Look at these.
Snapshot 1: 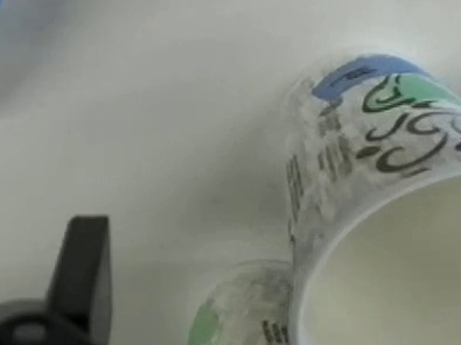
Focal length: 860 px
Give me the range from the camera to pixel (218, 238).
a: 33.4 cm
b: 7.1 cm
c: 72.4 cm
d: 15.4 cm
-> a
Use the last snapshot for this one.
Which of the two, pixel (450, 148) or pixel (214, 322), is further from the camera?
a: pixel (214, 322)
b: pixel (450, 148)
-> a
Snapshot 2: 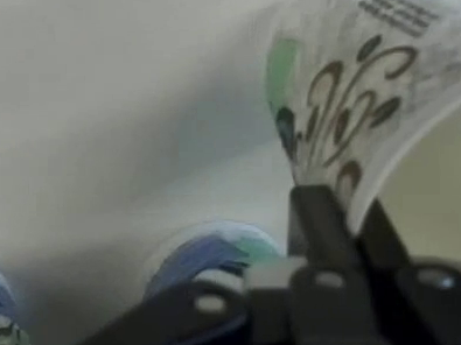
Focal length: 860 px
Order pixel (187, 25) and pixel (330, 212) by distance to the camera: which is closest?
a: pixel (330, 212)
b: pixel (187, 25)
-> a
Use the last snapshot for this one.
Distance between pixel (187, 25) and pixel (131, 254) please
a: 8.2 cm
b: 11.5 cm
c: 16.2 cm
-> a
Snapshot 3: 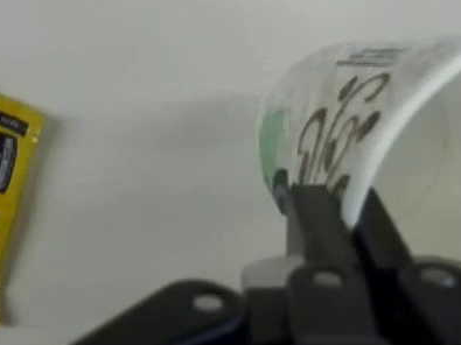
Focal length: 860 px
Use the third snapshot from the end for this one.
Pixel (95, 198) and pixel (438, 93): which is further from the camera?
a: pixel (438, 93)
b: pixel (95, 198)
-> b
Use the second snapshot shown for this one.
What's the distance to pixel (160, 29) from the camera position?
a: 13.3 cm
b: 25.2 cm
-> b
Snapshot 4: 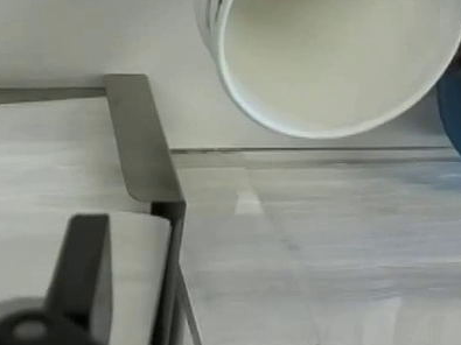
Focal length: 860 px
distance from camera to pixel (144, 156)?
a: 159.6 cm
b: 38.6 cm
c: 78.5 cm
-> b
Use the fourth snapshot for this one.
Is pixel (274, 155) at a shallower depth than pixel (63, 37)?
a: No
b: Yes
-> a
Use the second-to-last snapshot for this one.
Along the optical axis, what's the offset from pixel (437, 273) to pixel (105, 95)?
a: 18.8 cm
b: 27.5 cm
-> a
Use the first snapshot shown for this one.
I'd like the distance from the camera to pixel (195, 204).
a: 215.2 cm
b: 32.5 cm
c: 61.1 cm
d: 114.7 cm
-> b
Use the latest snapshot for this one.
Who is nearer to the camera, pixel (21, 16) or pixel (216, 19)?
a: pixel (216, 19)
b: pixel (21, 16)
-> a
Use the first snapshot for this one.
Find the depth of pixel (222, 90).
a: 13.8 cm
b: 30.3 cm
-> b
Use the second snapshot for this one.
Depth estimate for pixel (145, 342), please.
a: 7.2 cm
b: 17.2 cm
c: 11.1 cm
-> c
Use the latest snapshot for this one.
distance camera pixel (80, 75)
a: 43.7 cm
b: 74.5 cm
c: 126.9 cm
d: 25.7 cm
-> a
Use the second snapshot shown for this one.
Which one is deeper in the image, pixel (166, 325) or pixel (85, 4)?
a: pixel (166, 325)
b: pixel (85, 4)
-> b
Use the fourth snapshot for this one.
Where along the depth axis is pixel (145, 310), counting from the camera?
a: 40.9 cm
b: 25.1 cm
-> a
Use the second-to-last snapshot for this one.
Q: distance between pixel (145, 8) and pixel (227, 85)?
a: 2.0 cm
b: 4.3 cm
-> b
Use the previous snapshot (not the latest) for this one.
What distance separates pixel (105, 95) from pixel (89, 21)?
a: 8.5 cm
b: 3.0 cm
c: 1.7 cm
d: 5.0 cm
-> b
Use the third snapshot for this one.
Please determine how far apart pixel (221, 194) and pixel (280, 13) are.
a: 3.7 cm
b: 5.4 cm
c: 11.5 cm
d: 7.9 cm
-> d
